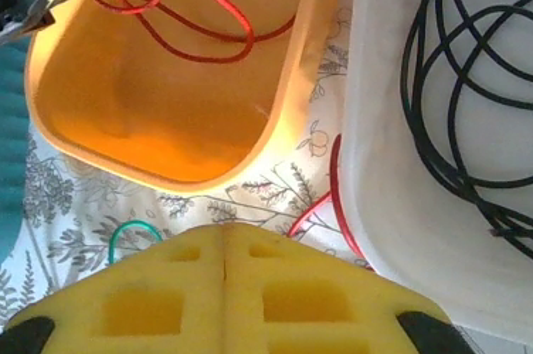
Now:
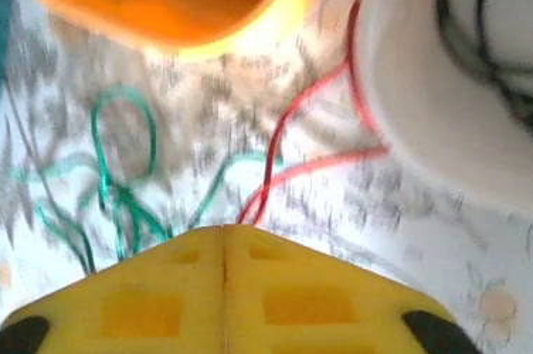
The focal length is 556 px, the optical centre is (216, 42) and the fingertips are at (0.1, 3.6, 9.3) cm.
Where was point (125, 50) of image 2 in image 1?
[136, 180]
